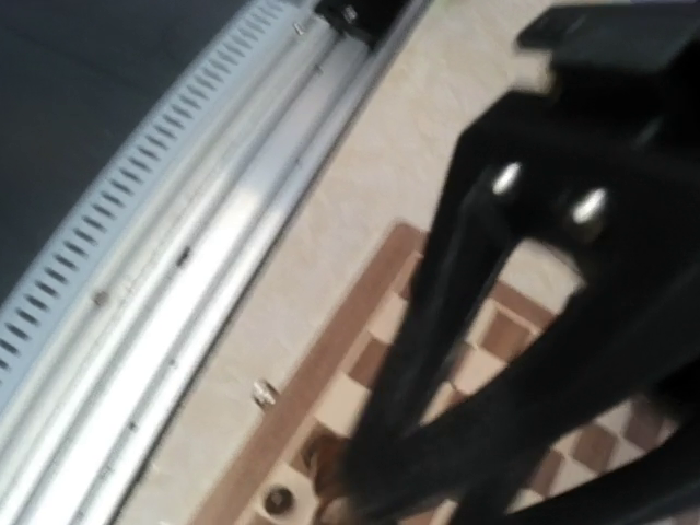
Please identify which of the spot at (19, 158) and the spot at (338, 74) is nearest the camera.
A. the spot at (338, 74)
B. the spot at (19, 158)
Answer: B
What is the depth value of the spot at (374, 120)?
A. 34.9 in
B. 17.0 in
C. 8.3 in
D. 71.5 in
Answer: B
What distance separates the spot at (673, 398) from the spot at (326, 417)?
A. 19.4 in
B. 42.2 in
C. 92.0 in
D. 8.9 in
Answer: D
